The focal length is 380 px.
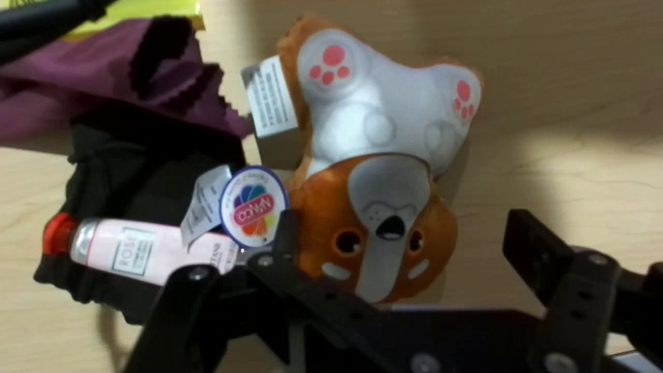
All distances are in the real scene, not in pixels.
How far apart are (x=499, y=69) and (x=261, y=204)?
158 millimetres

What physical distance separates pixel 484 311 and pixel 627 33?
8.58 inches

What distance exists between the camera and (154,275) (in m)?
0.159

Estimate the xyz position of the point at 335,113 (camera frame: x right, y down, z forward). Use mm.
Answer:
(1, -31, 156)

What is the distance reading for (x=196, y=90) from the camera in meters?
0.144

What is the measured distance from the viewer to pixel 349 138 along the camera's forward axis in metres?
0.153

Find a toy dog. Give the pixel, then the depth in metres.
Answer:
(380,206), 0.154 metres

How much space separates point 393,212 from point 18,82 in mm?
169

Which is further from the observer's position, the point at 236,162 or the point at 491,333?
the point at 236,162

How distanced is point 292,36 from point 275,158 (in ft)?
0.227

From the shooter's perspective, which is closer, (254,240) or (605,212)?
(254,240)

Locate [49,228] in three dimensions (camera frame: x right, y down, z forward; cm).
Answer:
(-11.7, 1.7, 15.7)

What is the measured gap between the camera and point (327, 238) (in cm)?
15.2

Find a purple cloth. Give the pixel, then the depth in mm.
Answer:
(77, 72), 134 mm

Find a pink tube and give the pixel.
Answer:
(160,251)

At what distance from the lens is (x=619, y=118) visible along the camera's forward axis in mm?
223

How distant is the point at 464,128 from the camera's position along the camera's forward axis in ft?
0.595

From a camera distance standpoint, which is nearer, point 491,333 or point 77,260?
point 491,333

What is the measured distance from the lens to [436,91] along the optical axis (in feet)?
0.563

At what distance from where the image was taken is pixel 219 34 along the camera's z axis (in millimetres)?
211
